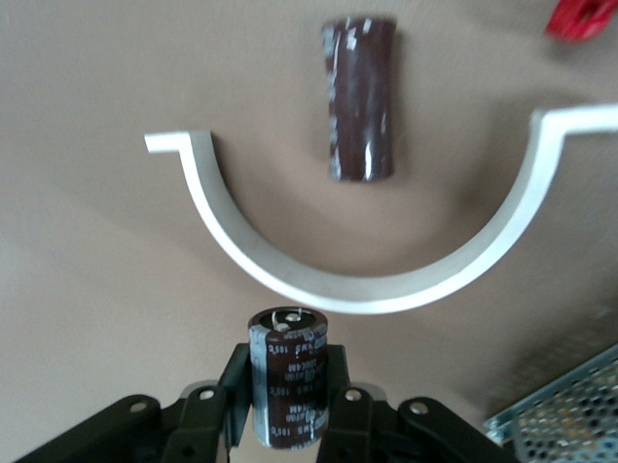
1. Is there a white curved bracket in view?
yes
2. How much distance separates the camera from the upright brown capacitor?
It's roughly 13.1cm from the lens.
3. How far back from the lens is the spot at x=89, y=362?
The spot at x=89, y=362 sits about 30.1cm away.
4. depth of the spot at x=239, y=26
17.5cm.
